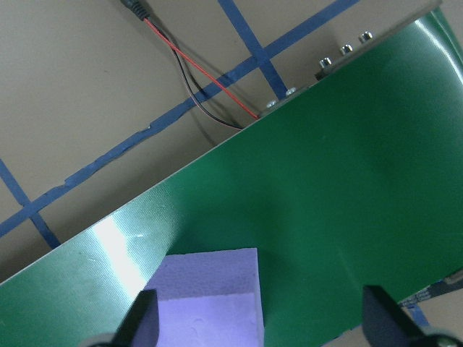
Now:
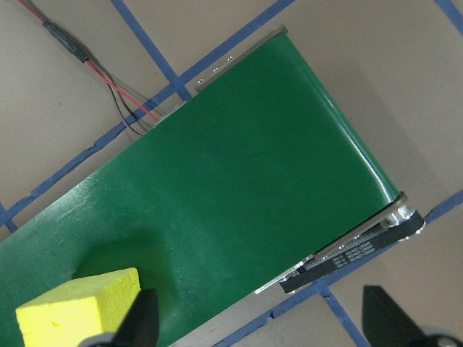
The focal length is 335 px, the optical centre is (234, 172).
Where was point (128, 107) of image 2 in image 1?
[197, 82]
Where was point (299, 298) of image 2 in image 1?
hidden
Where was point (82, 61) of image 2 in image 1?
[141, 18]
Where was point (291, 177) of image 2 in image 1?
[432, 186]
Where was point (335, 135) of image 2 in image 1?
out of view
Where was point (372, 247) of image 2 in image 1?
out of view
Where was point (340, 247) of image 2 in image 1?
out of view
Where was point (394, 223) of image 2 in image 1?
out of view
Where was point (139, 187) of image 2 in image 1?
[240, 190]
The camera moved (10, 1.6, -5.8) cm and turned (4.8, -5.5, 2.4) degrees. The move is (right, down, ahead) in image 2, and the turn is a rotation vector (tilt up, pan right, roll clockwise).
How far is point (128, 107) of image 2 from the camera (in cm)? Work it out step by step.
In image 1: (197, 82)
Lens distortion: small
Corrected for the turn = (197, 82) rotated by (-4.8, 5.5, -2.4) degrees = (227, 113)
Parallax in x = 227 - 128 = 99 px
Pixels from centre = 227 - 234 = -7 px
Depth = (focal length · move right - pixels from centre · move ahead) / parallax = (335 · 10 - (-7) · (-5.8)) / 99 = (3350 - 40.6) / 99 = 3309.4 / 99 = 33.4 cm
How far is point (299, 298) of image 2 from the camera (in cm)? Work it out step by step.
In image 1: hidden, so can't triangulate
Depth by eye ≈ 32.7 cm
